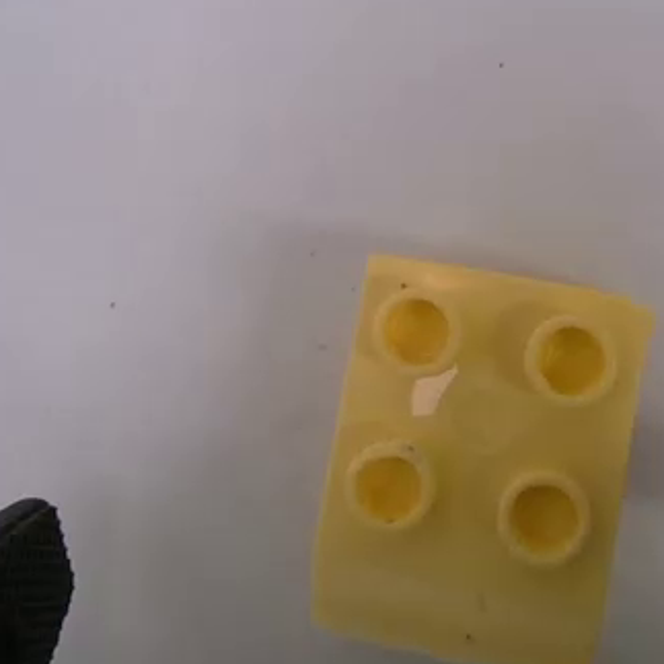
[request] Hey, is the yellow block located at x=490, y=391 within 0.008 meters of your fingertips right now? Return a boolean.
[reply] False
